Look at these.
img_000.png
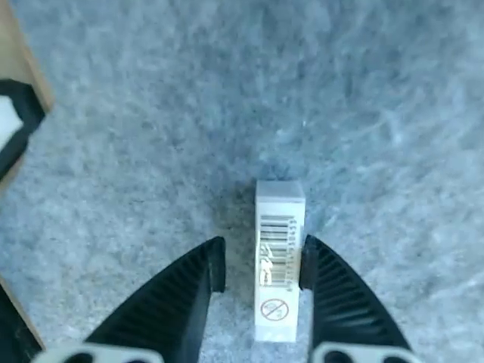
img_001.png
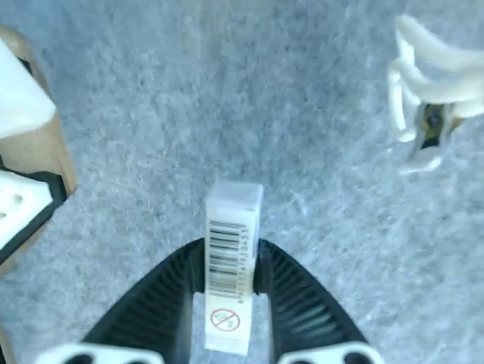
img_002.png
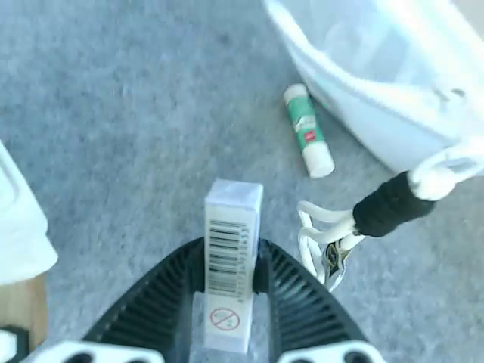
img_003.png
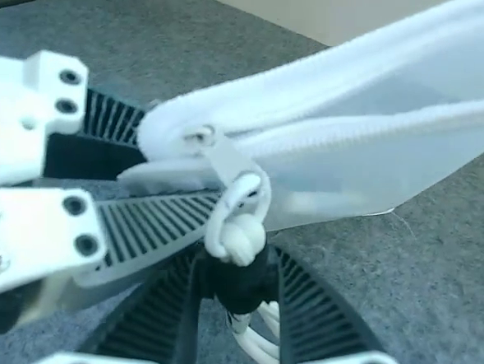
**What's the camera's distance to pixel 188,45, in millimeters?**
507

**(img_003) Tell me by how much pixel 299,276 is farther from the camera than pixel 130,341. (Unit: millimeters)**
22

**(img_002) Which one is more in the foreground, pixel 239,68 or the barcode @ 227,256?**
barcode @ 227,256

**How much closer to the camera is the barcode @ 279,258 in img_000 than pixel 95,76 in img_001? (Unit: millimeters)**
38

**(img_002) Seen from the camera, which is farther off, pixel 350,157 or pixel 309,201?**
pixel 350,157

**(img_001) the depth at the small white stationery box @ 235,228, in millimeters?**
109

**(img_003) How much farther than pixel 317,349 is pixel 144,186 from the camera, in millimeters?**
58

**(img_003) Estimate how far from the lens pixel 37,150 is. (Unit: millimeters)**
109

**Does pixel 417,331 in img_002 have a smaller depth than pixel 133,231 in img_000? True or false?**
False

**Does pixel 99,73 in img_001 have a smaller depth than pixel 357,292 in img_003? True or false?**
True

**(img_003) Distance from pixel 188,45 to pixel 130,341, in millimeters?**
480

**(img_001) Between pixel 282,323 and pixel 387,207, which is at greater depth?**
pixel 387,207

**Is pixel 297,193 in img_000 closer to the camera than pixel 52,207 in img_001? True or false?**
True

